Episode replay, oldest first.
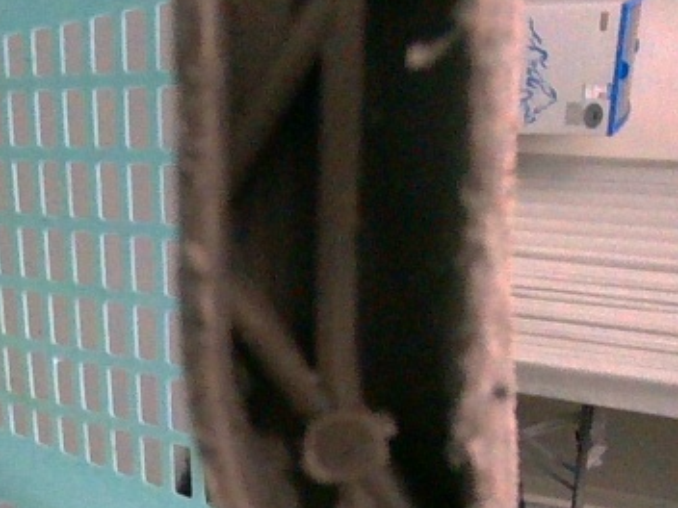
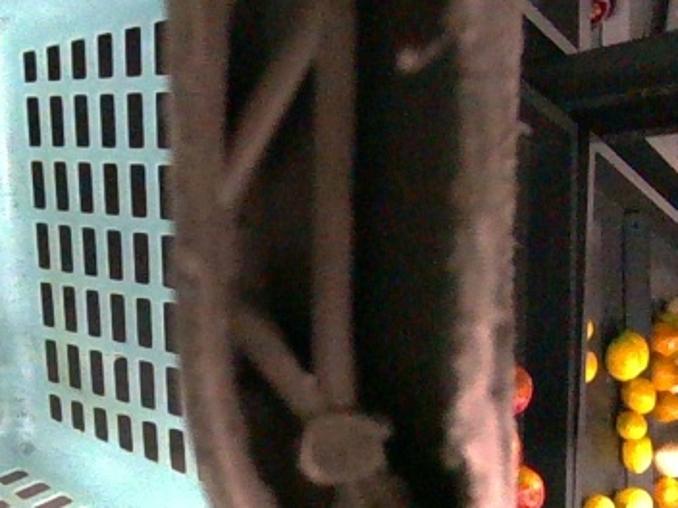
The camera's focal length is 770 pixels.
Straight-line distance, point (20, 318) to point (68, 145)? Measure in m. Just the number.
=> 0.084
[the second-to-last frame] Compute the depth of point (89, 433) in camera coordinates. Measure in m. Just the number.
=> 0.304
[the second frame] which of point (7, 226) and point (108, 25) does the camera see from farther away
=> point (7, 226)
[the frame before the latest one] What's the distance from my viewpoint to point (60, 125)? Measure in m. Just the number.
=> 0.282
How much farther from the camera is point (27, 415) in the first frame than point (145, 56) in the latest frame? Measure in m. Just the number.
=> 0.049
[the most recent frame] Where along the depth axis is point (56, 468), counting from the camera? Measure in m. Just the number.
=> 0.323
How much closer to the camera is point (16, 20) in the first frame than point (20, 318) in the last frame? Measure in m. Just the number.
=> 0.052
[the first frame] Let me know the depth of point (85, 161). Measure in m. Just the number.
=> 0.280
